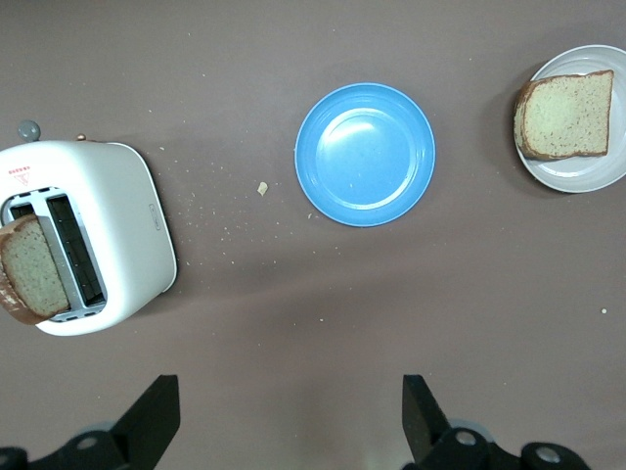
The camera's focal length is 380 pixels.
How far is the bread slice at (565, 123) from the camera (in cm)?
51.1
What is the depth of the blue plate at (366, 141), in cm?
52.9
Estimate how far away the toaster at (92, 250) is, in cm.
42.0
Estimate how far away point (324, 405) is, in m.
0.637
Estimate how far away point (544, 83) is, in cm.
50.1
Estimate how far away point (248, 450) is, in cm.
65.4
